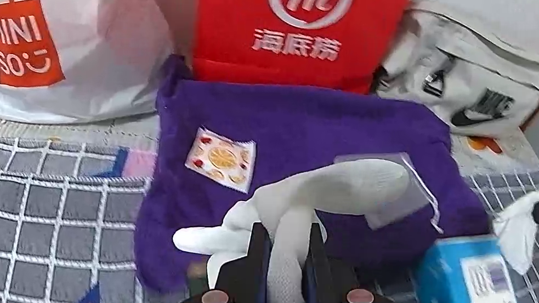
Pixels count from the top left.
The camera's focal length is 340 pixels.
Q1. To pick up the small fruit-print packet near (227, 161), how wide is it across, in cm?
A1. 6.5cm

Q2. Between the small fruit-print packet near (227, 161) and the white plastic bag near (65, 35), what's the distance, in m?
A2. 0.196m

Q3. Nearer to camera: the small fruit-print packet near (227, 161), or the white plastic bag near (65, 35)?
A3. the white plastic bag

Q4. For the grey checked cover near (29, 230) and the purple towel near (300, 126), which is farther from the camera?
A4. the purple towel

